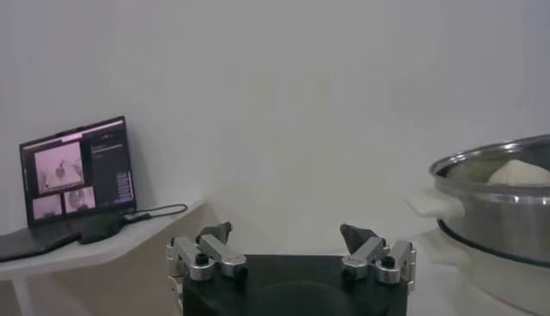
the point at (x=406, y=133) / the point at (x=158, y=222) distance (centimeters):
58
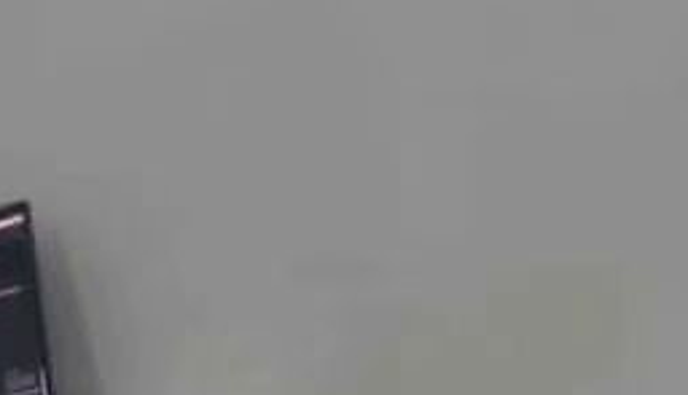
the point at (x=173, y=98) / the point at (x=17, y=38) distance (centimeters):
18
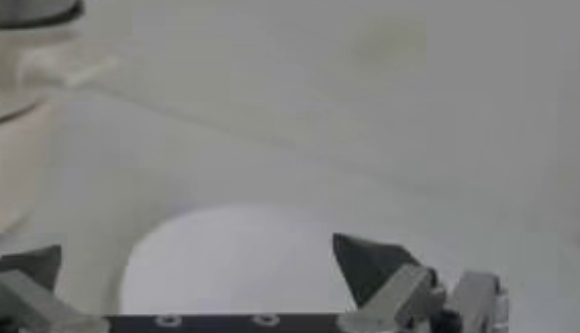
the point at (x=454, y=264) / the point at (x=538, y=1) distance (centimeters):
28
